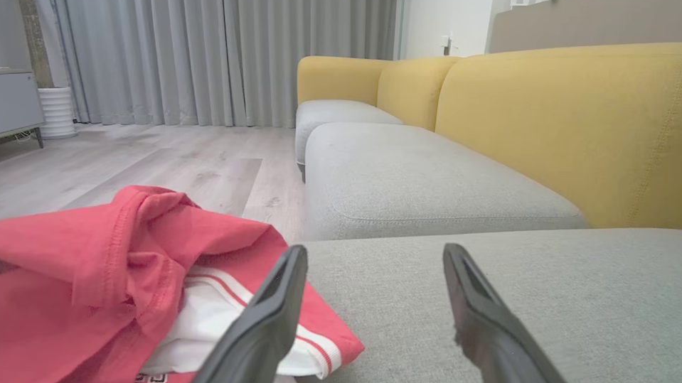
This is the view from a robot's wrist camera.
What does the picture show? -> A gripper reaches over a grey sofa seat with a red and white garment on it, in a room with grey curtains and a pale wood-look floor.
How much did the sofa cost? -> Can't tell from the photo.
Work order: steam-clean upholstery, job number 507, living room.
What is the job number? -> The job number is 507.
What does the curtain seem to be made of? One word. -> Fabric
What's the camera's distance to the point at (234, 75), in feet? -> approximately 11.3 feet
